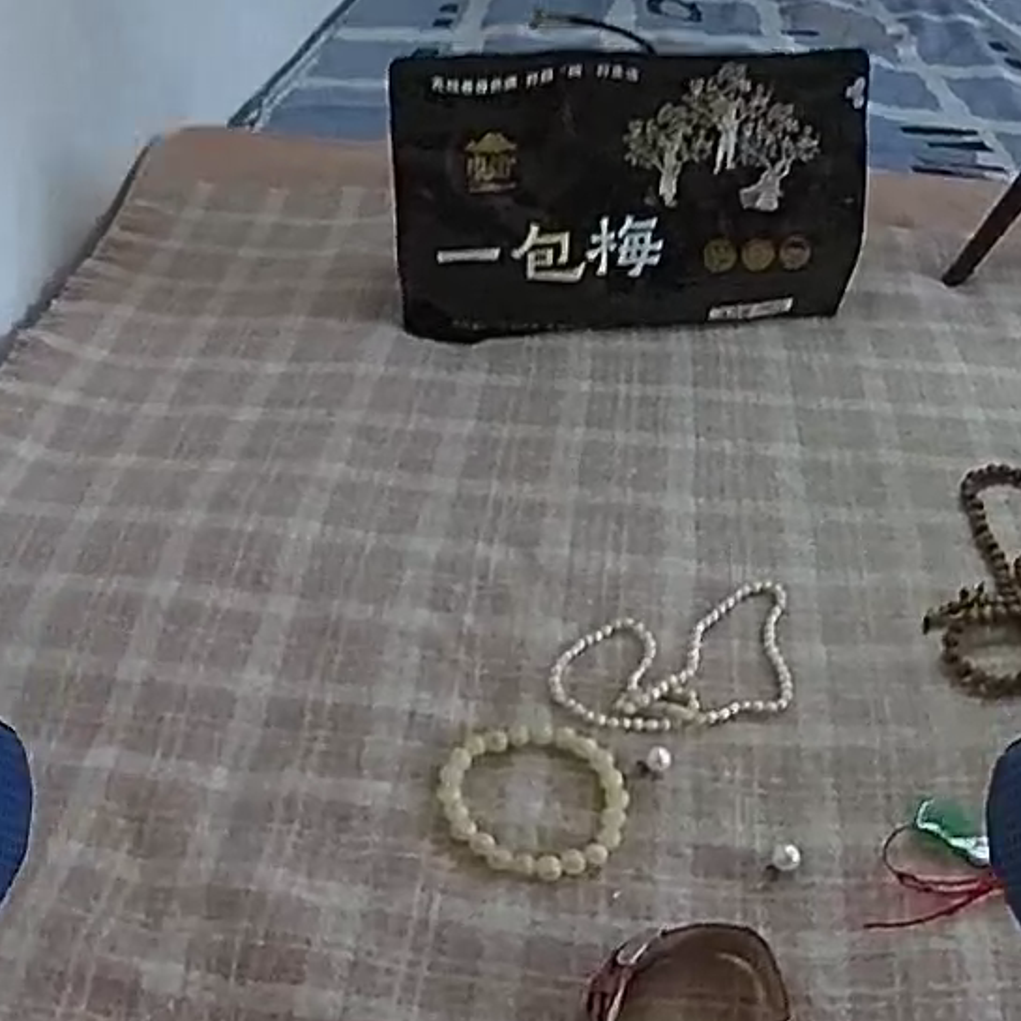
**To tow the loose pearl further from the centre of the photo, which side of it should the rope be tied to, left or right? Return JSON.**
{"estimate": "right"}

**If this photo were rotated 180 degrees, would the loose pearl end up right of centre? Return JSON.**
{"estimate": "no"}

